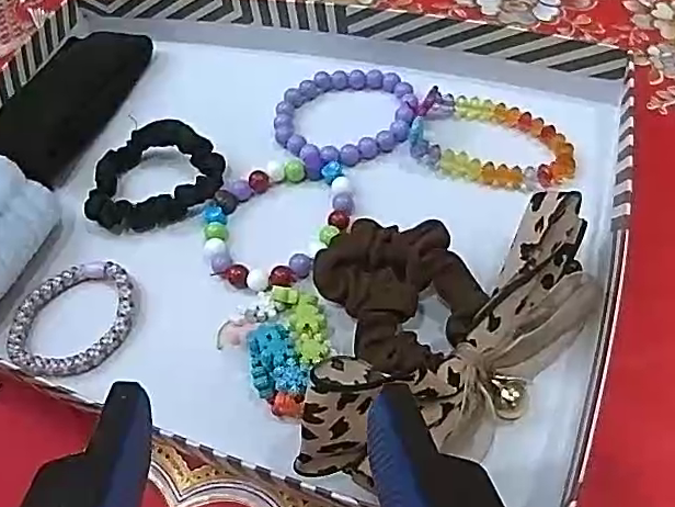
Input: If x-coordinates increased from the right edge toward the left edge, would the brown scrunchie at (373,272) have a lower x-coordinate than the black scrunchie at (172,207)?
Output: Yes
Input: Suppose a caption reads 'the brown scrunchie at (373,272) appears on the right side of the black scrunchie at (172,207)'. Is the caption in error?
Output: No
